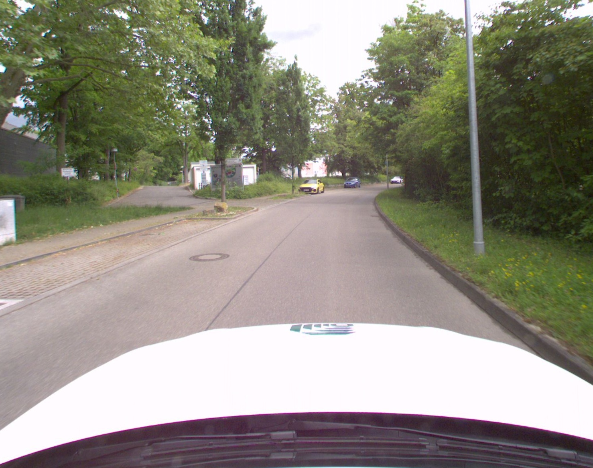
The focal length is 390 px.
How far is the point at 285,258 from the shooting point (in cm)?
762

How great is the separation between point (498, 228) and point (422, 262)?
154 inches

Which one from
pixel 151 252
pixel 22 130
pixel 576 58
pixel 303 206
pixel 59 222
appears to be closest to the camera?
pixel 576 58

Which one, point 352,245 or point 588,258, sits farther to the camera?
point 352,245

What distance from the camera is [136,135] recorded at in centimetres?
3958

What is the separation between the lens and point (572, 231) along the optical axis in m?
6.20

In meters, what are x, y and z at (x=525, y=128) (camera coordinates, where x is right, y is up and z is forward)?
(4.49, 2.02, 7.18)

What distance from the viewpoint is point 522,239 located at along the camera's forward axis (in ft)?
26.0

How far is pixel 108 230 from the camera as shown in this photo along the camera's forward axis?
12.2 m

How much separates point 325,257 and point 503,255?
10.7 feet

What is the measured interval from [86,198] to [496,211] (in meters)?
22.1

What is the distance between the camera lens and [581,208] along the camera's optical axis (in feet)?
21.5

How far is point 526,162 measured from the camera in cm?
723

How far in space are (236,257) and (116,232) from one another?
537 centimetres

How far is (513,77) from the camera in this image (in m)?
6.76

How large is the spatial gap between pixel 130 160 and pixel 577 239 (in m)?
49.5

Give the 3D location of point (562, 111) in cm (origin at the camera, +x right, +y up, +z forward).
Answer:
(555, 248, 753)

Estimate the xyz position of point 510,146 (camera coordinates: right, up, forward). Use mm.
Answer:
(4194, 1692, 7247)

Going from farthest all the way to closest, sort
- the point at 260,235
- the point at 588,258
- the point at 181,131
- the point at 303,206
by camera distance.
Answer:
the point at 181,131
the point at 303,206
the point at 260,235
the point at 588,258

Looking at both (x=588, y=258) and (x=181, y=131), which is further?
(x=181, y=131)

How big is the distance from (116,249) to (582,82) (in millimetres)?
9559

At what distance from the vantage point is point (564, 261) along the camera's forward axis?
5.47 m
